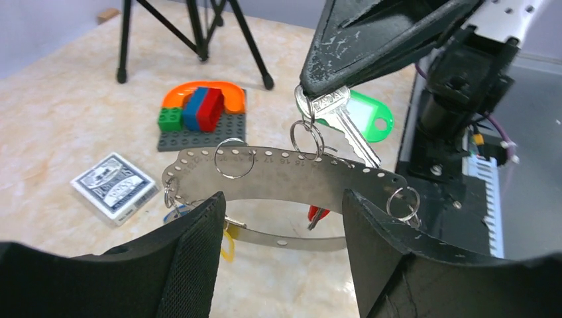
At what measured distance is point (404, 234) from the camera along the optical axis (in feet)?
0.303

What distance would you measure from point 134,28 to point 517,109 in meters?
0.792

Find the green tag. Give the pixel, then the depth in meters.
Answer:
[366,114], 0.135 meters

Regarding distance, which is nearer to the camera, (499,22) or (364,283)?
(364,283)

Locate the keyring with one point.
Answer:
(253,161)

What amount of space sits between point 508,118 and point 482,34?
0.215 m

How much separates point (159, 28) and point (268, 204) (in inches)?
20.91

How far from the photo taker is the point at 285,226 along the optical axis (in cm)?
34.3

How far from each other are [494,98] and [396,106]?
0.161 m

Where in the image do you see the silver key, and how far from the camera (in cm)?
(344, 122), 13.2 cm

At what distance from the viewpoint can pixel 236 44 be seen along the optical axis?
61.1 cm

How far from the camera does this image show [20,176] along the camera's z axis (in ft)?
1.264

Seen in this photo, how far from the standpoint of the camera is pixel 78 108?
475 mm

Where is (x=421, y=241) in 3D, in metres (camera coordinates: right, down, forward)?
(0.042, 0.025, 0.088)

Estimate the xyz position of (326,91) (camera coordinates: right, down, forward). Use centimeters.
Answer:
(1.9, -3.1, 13.2)

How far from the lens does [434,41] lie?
15.3 cm

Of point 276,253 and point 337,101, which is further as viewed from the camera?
point 276,253

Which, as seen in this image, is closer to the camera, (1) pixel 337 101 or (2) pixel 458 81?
(1) pixel 337 101

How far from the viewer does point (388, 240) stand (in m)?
0.086

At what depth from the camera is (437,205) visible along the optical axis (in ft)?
1.177
